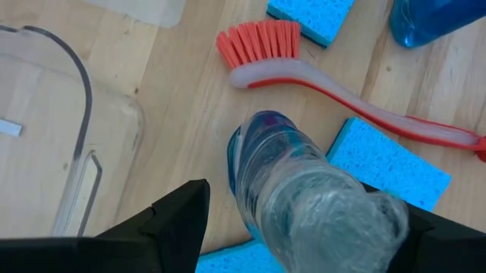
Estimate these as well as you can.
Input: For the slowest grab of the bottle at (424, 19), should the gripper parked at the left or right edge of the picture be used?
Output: left
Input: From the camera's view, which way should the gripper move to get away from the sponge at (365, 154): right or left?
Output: left
